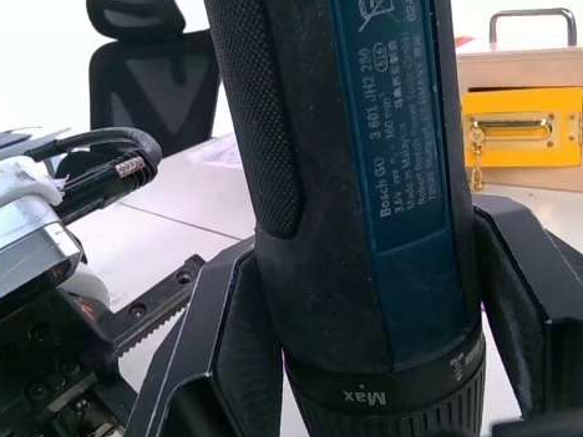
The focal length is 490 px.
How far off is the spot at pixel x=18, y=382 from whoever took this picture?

0.126 m.

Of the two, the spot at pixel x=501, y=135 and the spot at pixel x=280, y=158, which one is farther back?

The spot at pixel x=501, y=135.

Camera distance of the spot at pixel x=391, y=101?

0.062 m.

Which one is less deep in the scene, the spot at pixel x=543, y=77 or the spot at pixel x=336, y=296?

The spot at pixel x=336, y=296.

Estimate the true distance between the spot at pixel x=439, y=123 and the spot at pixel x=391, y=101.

0.008 m.

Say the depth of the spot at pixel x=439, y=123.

0.065 m.

